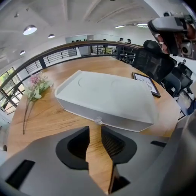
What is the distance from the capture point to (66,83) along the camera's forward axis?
14.9 cm

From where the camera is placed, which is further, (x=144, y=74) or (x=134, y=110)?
(x=144, y=74)

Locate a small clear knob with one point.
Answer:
[98, 121]

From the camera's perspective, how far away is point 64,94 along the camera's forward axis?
0.420ft

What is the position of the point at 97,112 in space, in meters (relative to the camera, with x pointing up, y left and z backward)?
(-0.029, 0.001, -0.113)

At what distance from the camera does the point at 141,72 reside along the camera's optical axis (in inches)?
15.76

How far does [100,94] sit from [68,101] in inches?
2.91

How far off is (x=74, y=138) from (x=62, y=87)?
0.127 metres

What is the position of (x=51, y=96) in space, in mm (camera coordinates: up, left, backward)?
(6, 208, -216)

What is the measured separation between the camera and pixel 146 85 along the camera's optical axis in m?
0.144

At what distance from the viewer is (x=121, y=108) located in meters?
0.105

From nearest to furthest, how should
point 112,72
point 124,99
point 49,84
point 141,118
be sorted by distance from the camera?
point 141,118
point 124,99
point 49,84
point 112,72

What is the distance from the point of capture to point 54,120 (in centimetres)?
14.9

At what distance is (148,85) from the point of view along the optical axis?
0.260 m

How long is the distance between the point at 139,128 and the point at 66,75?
44.5 cm

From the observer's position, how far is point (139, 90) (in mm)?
131

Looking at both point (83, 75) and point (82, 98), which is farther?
point (83, 75)

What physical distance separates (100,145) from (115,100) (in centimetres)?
11.0
